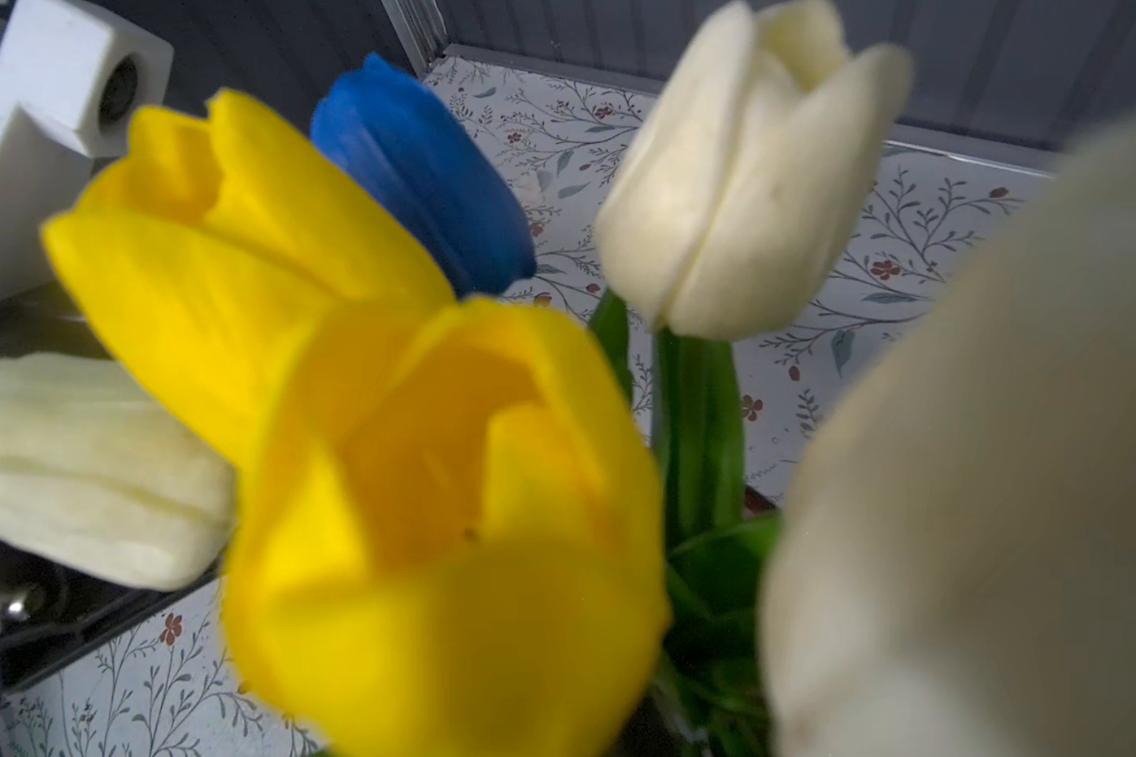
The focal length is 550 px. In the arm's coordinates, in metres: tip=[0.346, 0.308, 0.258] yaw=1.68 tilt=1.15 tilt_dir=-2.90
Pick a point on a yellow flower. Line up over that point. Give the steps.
Yellow flower: pixel (448, 602)
Where the gripper would land: (657, 727)
Gap right in the image ~ 0.006 m, after correcting for the viewing angle (in raw pixels, the point is left of the landing spot)
Gap up in the image ~ -0.007 m, after correcting for the viewing angle (in raw pixels, the point is above the landing spot)
Image right, in the arm's axes = (cos(yaw), sin(yaw)) = (cos(1.68), sin(1.68)) = (-0.109, 0.994)
Image up, in the arm's axes = (-sin(yaw), cos(yaw)) = (-0.994, -0.109)
Move = gap right * image right + gap up * image up = 0.006 * (-0.109, 0.994) + (-0.007) * (-0.994, -0.109) = (0.006, 0.007) m
New position = tip + move = (0.346, 0.308) + (0.006, 0.007) = (0.352, 0.315) m
Length of the move = sqrt(0.006**2 + 0.007**2) = 0.009 m
Lined up to begin with (within 0.02 m)? 0.009 < 0.02, so yes
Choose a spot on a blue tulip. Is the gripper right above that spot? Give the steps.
Blue tulip: pixel (383, 125)
Where the gripper would land: (657, 727)
Gap right in the image ~ -0.004 m
Gap up in the image ~ 0.054 m
Image right, in the arm's axes = (cos(yaw), sin(yaw)) = (cos(1.68), sin(1.68)) = (-0.109, 0.994)
Image up, in the arm's axes = (-sin(yaw), cos(yaw)) = (-0.994, -0.109)
Move = gap right * image right + gap up * image up = -0.004 * (-0.109, 0.994) + 0.054 * (-0.994, -0.109) = (-0.053, -0.010) m
New position = tip + move = (0.346, 0.308) + (-0.053, -0.010) = (0.293, 0.298) m
Length of the move = sqrt((-0.053)**2 + (-0.010)**2) = 0.054 m
Lined up (within 0.02 m)? 0.054 >= 0.02, so no
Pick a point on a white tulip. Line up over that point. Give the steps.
White tulip: pixel (751, 158)
Where the gripper would land: (657, 727)
Gap right in the image ~ 0.046 m
Gap up in the image ~ 0.041 m
Image right, in the arm's axes = (cos(yaw), sin(yaw)) = (cos(1.68), sin(1.68)) = (-0.109, 0.994)
Image up, in the arm's axes = (-sin(yaw), cos(yaw)) = (-0.994, -0.109)
Move = gap right * image right + gap up * image up = 0.046 * (-0.109, 0.994) + 0.041 * (-0.994, -0.109) = (-0.046, 0.041) m
New position = tip + move = (0.346, 0.308) + (-0.046, 0.041) = (0.300, 0.349) m
Length of the move = sqrt((-0.046)**2 + 0.041**2) = 0.062 m
Lined up to begin with (within 0.02 m)? 0.062 >= 0.02, so no
